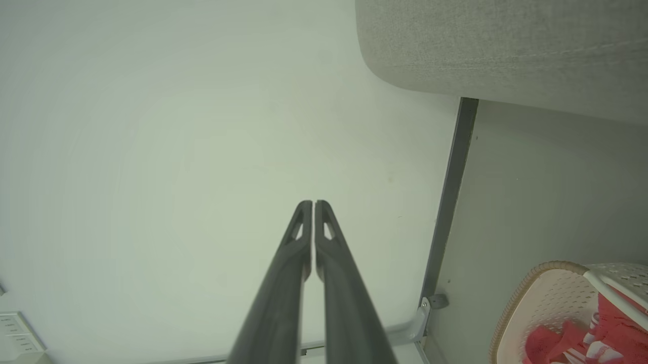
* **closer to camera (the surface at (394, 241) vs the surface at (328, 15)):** the surface at (328, 15)
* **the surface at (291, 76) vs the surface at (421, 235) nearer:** the surface at (291, 76)
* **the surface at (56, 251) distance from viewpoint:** 587mm
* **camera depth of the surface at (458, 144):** 640mm
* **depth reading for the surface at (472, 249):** 666mm
